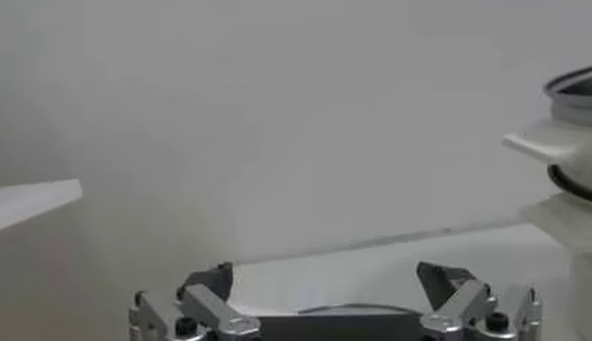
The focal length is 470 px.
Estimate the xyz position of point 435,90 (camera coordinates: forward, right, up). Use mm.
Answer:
(646, 193, 110)

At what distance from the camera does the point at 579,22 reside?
597mm

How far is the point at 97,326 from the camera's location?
2.733 feet

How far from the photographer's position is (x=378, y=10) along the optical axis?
627mm

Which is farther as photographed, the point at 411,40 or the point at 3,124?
the point at 3,124

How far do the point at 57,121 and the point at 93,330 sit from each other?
37.4 centimetres

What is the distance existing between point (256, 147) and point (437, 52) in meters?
0.289

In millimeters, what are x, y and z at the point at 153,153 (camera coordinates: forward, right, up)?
(728, -221, 27)

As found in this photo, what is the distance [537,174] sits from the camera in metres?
0.658

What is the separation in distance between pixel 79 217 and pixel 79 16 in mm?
320

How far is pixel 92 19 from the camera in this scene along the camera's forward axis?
683 millimetres

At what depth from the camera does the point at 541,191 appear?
66.4 cm

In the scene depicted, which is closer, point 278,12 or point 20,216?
point 20,216

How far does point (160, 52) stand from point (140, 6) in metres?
0.068

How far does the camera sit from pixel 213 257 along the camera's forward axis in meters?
0.765

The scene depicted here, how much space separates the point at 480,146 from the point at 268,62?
0.320 meters

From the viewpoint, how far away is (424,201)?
69.2 centimetres

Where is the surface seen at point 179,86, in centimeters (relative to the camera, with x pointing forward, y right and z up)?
(69.3, -17.2, 12.4)

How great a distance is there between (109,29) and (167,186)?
248 millimetres

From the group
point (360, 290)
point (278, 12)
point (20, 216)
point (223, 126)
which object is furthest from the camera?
point (223, 126)

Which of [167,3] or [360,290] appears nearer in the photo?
[360,290]

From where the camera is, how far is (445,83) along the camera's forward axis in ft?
2.105

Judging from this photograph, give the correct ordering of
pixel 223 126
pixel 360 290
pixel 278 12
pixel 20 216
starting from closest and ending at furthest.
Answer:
pixel 20 216 → pixel 360 290 → pixel 278 12 → pixel 223 126
